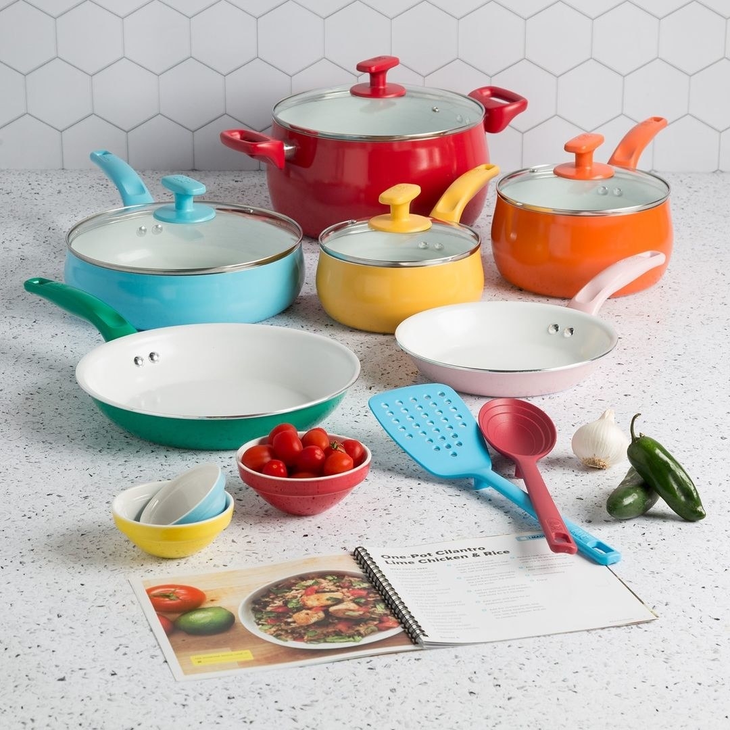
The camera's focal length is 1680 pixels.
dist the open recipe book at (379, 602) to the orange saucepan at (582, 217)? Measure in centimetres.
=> Roughly 58.6 centimetres
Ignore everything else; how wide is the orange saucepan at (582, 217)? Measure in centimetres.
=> Roughly 19.2 centimetres
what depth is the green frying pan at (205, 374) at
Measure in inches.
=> Roughly 60.5 inches
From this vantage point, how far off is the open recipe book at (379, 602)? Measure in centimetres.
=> Roughly 124.2 centimetres
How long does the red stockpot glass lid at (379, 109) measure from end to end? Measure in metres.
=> Roughly 0.240 metres
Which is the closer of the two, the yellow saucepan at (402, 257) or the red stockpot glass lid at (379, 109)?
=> The yellow saucepan
